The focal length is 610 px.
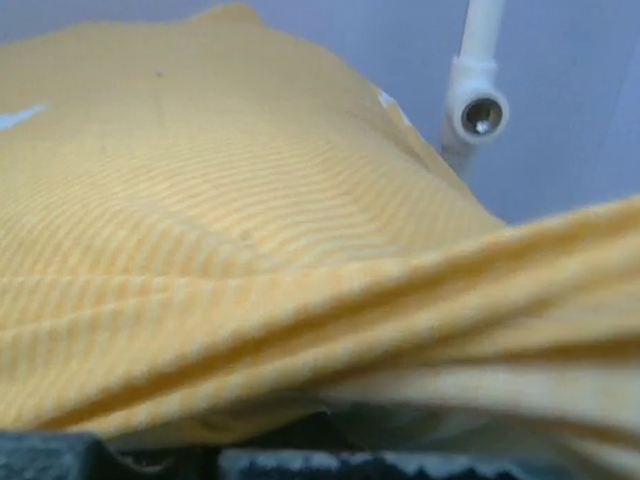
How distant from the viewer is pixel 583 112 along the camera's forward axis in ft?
2.67

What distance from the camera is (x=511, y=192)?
2.659 feet

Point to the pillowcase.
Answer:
(136, 270)

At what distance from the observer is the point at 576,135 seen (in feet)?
2.71

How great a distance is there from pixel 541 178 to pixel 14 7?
65.5 cm

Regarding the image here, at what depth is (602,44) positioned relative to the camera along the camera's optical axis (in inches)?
30.80

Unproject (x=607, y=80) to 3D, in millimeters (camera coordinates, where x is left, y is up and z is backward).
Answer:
(-364, 203, -812)

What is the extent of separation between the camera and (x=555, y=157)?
82.3 centimetres

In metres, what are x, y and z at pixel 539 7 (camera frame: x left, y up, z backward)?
(-0.245, 0.261, -0.711)

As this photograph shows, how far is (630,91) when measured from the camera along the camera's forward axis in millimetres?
810

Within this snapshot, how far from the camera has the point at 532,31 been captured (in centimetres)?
71.9

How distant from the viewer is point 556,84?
0.77 m

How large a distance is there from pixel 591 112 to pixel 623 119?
4.2cm
